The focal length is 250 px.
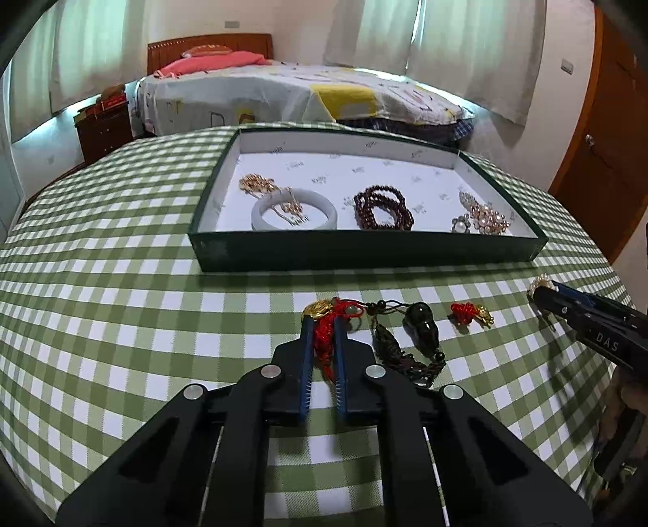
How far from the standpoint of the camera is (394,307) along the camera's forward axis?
15.5cm

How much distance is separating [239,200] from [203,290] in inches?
4.00

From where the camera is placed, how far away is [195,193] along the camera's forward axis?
0.221 meters

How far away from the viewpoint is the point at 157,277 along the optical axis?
0.147 meters

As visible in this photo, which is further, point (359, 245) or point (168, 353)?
point (359, 245)

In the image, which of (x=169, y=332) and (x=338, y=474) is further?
(x=169, y=332)

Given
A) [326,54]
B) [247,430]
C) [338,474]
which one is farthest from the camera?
[326,54]

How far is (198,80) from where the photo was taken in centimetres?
66.7

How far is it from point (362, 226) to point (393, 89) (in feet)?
3.183

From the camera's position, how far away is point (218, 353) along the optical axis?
4.74 inches

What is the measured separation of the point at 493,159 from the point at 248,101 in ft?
5.264

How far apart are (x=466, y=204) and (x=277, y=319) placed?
254 mm

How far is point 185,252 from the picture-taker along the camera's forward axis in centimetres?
16.7

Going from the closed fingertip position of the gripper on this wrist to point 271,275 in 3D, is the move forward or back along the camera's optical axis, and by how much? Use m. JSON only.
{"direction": "forward", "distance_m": 0.032}

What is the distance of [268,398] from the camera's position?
0.065 m

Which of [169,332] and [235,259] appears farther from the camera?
[235,259]

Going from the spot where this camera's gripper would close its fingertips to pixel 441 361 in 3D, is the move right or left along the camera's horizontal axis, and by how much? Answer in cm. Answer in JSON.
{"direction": "right", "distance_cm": 6.7}

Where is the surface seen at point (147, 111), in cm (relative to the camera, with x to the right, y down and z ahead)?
(-122.5, -103.7, 116.1)

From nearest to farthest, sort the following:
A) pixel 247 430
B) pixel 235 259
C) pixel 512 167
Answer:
pixel 247 430, pixel 235 259, pixel 512 167

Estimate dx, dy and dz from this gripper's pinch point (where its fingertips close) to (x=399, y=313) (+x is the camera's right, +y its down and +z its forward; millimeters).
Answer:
(48, -2, 22)

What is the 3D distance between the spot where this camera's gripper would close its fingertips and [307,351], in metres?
0.044

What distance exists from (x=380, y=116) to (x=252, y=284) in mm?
636

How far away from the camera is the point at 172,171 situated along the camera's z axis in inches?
10.01

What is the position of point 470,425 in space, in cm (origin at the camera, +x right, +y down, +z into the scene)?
(4.0, 4.5, 4.9)

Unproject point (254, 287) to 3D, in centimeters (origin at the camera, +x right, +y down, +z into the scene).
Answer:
(-4.5, 1.6, 15.4)

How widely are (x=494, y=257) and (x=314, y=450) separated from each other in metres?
0.213

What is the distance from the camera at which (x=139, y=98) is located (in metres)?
1.197
